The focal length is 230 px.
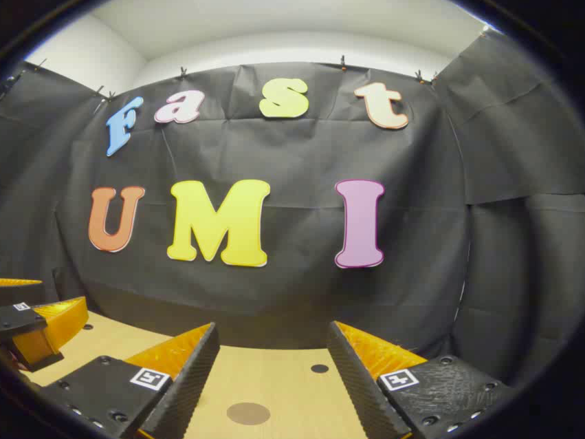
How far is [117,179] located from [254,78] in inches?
31.20

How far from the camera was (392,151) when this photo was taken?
0.719 meters

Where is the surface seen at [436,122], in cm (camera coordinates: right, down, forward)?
(65.8, -50.4, 74.7)

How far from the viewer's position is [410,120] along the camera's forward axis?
74.6cm

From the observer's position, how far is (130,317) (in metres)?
0.574

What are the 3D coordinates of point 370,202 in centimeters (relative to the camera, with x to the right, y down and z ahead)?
(25.4, -6.3, 68.6)

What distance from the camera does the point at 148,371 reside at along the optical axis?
57 millimetres

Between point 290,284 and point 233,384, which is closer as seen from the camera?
point 233,384

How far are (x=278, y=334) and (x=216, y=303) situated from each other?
0.235 meters

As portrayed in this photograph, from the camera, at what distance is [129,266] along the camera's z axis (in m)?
0.625

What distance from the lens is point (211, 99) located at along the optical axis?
798 mm

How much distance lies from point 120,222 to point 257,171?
582 mm

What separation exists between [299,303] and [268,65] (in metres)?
1.167

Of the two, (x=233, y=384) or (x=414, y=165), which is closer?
(x=233, y=384)

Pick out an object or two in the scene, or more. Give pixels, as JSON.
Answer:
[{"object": "flat round brown coaster", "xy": [248, 413]}]

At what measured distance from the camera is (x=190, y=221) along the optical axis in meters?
0.698

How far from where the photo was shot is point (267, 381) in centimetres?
43.2

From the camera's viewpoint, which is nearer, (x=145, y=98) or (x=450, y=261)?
(x=450, y=261)
